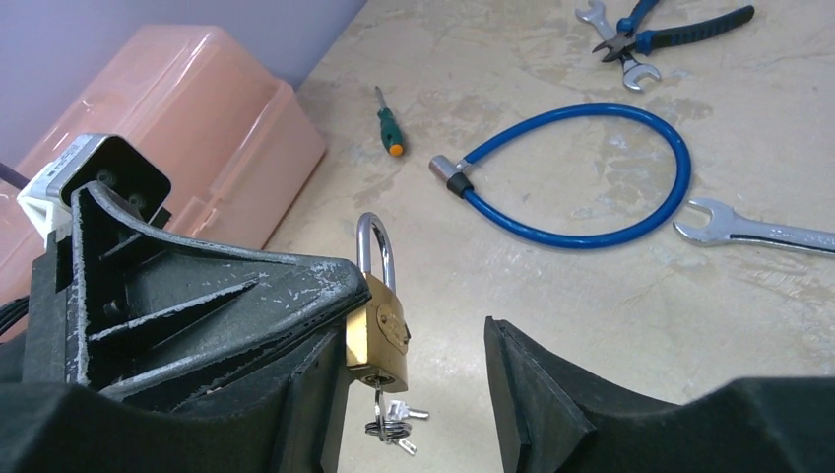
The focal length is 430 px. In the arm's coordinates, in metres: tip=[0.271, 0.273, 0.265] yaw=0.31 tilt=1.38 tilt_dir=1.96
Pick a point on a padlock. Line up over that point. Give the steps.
Padlock: at (377, 331)
Spot straight below the gripper: (547, 421)
Error right in the picture: about -0.008 m
Error up in the picture: about -0.009 m, ignoring height (the point only appears above the landing spot because of the viewpoint)
Picture right, in the arm's axes = (cos(yaw), sin(yaw)) = (cos(0.31), sin(0.31)) = (0.952, 0.305)
Picture up, in the arm's axes = (-sin(yaw), cos(yaw)) = (-0.305, 0.952)
Move = error right * picture right + error up * picture up = -0.008 * (0.952, 0.305) + (-0.009) * (-0.305, 0.952) = (-0.005, -0.011) m
Goal = tip + move = (0.271, 0.273) + (-0.005, -0.011) = (0.266, 0.262) m
Length of the move = sqrt((-0.005)^2 + (-0.011)^2) = 0.012 m
Lined up before the move (within 0.02 m)? 0.012 < 0.02, so yes
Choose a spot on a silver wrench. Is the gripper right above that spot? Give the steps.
Silver wrench: at (758, 232)
Spot straight below the gripper: (547, 421)
Error right in the picture: about 0.189 m
Error up in the picture: about 0.128 m
Picture right, in the arm's axes = (cos(yaw), sin(yaw)) = (cos(0.31), sin(0.31)) = (0.952, 0.305)
Picture up, in the arm's axes = (-sin(yaw), cos(yaw)) = (-0.305, 0.952)
Move = error right * picture right + error up * picture up = 0.189 * (0.952, 0.305) + 0.128 * (-0.305, 0.952) = (0.141, 0.180) m
Goal = tip + move = (0.271, 0.273) + (0.141, 0.180) = (0.412, 0.453) m
Length of the move = sqrt(0.141^2 + 0.180^2) = 0.229 m
Lined up (within 0.02 m)? 0.229 >= 0.02, so no
